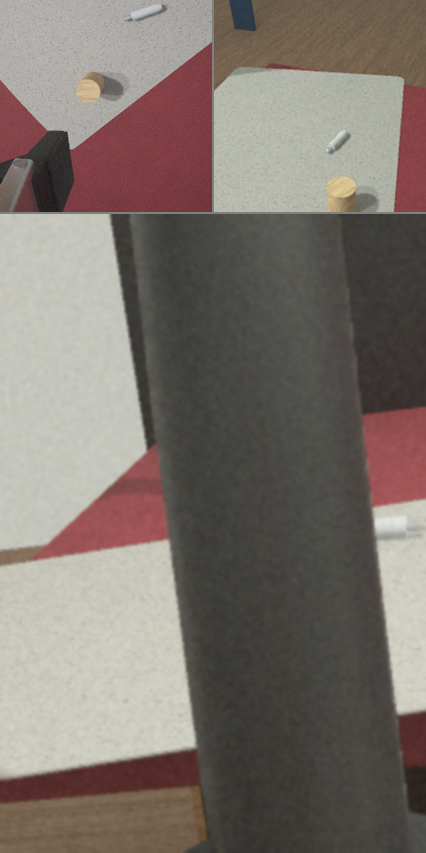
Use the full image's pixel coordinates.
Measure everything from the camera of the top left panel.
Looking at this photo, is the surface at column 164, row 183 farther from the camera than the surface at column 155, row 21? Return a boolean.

true

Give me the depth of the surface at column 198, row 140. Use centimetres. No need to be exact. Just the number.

39

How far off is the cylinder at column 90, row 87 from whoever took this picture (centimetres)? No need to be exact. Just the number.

34

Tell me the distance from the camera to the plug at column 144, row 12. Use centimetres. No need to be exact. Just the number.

32

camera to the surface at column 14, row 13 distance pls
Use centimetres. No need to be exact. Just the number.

36

